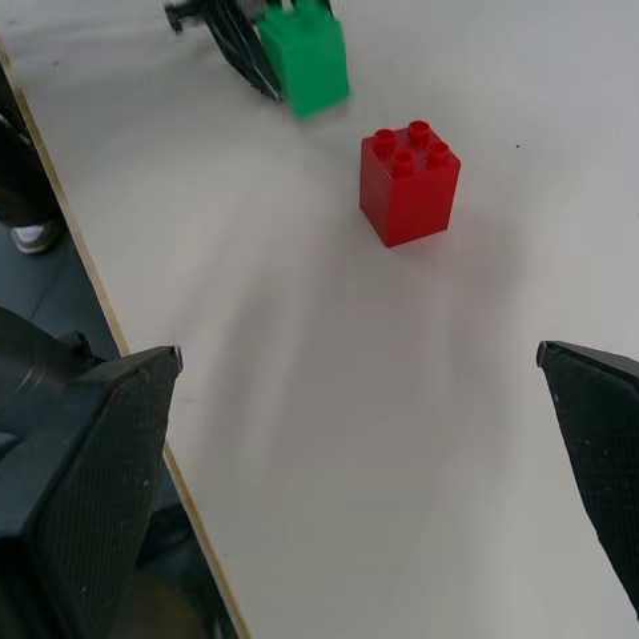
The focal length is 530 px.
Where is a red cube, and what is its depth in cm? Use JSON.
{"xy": [412, 181], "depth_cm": 20.4}
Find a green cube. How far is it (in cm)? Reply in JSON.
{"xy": [308, 60], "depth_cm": 26.1}
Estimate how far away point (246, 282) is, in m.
0.220
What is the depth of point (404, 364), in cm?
19.3
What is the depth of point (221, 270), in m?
0.225
